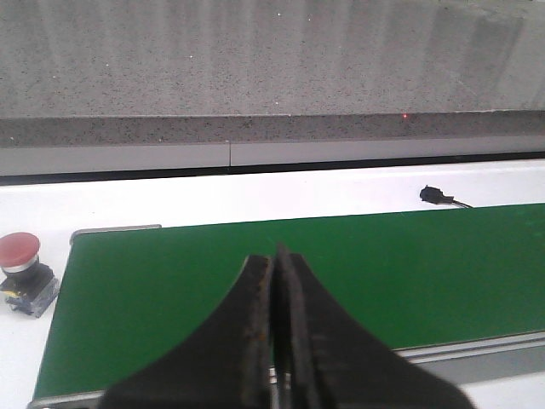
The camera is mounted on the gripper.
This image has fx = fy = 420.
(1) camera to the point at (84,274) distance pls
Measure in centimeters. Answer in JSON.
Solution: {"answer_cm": 34.9}
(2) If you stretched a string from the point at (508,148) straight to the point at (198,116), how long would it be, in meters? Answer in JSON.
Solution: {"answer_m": 0.488}
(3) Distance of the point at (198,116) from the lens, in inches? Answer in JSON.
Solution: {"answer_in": 20.3}
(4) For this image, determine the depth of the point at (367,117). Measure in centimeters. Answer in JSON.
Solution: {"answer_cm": 56.1}
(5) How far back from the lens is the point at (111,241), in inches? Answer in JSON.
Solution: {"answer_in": 14.9}
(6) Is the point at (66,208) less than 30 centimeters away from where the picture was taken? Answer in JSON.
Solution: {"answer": false}
